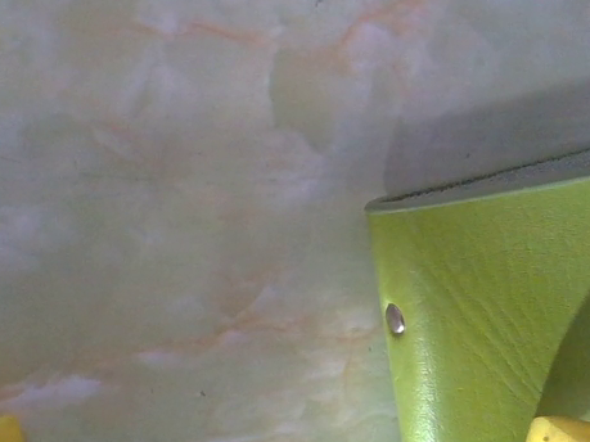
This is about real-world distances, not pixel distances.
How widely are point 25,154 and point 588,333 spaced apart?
108mm

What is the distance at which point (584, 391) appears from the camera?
0.10m

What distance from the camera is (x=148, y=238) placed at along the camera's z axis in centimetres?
9.4

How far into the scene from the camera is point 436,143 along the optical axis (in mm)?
109

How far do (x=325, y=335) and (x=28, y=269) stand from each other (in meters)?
0.06

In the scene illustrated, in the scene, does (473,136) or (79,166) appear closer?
(79,166)

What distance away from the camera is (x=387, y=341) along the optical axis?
0.10 m

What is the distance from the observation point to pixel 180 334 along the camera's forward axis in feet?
0.32

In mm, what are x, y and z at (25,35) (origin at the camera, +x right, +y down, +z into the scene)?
(-47, -32, 87)

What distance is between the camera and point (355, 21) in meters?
0.10

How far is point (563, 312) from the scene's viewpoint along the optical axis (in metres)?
0.09

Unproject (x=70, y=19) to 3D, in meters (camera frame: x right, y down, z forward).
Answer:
(-0.040, -0.036, 0.089)

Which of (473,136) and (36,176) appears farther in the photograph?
(473,136)

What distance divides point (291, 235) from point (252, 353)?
2.5 centimetres

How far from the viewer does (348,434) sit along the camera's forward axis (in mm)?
107

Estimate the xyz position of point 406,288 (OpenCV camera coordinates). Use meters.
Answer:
(0.020, 0.012, 0.093)

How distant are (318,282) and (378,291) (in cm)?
1.4

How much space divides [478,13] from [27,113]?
9.1 centimetres

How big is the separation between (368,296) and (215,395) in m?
0.04

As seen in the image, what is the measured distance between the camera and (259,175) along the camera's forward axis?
0.325 ft
